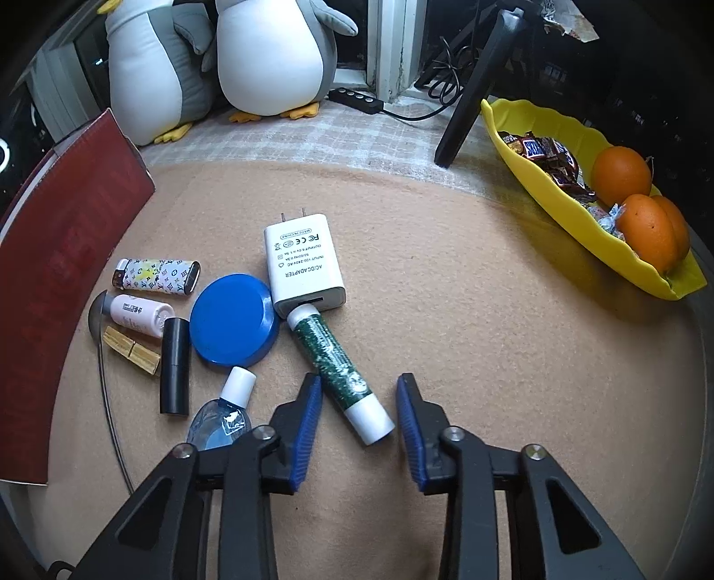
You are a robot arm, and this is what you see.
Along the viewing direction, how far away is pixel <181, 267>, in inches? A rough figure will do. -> ~6in.
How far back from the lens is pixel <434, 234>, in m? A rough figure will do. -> ~0.16m.
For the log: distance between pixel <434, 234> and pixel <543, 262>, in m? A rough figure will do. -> ~0.08m.
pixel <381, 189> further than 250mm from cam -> No.
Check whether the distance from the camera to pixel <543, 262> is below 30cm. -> Yes.
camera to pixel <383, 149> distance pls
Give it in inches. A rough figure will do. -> ~8in.
